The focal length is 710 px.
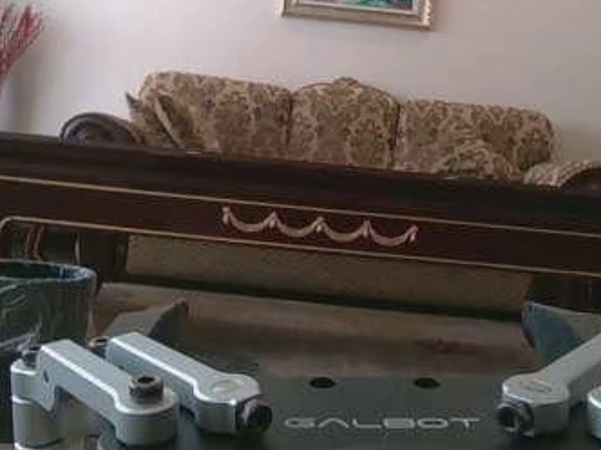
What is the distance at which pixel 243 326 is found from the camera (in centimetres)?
228.0

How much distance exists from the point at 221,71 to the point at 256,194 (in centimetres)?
221.0

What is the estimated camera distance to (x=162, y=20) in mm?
3720

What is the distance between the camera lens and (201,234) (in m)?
1.68

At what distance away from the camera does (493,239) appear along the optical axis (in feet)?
5.44

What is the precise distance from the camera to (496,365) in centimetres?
203.5

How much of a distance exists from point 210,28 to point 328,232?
2370mm

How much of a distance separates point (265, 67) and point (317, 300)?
4.743 feet

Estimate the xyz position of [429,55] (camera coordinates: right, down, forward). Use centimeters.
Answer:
(68.7, -90.5, 368.4)

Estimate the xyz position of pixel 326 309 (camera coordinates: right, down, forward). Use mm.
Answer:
(101, 318, 2739)

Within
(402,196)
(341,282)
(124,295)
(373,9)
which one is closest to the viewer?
(402,196)

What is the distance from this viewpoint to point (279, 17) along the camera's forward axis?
12.147ft

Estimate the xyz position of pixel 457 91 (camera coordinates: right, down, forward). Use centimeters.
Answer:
(82.8, -71.0, 368.2)

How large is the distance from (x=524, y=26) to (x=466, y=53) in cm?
34.5

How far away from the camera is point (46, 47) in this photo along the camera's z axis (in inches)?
147.35

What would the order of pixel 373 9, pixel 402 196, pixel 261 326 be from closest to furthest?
pixel 402 196 → pixel 261 326 → pixel 373 9

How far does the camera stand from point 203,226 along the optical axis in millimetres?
1677

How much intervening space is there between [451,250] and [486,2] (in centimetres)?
243.9

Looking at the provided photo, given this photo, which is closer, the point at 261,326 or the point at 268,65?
the point at 261,326

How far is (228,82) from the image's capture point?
3465 mm

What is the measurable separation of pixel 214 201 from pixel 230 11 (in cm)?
231.4

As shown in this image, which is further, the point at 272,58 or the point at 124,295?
the point at 272,58

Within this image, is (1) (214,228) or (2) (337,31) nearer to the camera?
(1) (214,228)
